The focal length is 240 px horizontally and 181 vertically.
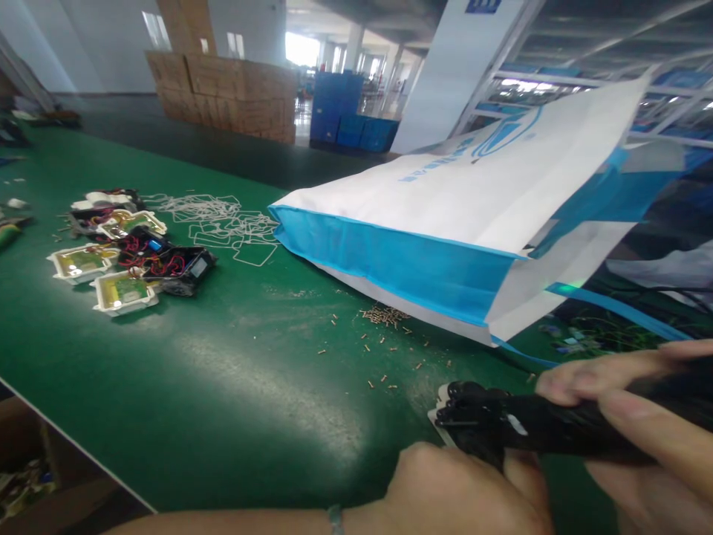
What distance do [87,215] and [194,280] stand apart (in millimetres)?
293

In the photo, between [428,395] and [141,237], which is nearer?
[428,395]

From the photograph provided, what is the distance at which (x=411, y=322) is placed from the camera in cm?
35.6

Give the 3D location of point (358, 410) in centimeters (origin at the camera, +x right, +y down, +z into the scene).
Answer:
(0.0, 19.5, 24.5)

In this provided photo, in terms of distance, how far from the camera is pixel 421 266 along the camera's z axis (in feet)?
0.813

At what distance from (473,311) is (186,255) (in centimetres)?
38.6

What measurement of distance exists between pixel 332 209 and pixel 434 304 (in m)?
0.201

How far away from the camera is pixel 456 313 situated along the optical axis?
0.800ft

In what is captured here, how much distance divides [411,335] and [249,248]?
0.331 m

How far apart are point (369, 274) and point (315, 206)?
15.8cm

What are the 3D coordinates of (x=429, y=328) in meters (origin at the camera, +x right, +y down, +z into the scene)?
(0.100, 0.116, 0.360)

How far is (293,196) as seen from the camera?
404mm

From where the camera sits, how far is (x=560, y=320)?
428mm

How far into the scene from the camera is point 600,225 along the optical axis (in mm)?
444

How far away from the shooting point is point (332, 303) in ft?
1.156

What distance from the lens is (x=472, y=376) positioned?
0.313m

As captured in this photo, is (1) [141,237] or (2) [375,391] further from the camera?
(1) [141,237]

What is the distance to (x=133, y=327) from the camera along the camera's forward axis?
25.3 centimetres

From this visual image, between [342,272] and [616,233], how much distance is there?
0.411 metres

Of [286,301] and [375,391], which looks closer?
[375,391]

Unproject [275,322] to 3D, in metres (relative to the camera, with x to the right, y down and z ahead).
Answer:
(-0.109, 0.098, 0.302)
